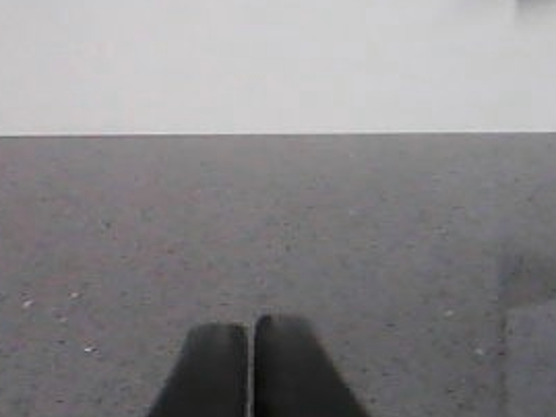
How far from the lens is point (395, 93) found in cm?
70.3

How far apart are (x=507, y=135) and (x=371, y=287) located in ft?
0.862

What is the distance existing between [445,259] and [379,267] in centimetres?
3.4

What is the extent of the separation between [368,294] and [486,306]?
0.168 ft

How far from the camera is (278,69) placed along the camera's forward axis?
0.695 m

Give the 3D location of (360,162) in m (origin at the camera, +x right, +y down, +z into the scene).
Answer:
(0.052, -0.029, 0.639)

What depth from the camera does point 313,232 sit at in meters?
0.533

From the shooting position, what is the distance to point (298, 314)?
1.454 feet

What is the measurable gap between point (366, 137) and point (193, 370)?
0.593 meters

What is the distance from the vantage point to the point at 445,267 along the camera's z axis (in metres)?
0.493

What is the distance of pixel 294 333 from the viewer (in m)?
0.113

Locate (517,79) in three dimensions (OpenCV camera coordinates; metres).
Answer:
(0.164, -0.089, 0.700)

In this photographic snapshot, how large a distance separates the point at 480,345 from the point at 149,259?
168mm

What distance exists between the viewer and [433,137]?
0.687 m

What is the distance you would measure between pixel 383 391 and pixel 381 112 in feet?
1.149

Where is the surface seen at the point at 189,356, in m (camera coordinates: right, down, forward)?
(-0.009, 0.015, 0.108)

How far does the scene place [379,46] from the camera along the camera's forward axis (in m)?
0.691

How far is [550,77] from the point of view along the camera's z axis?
700 mm
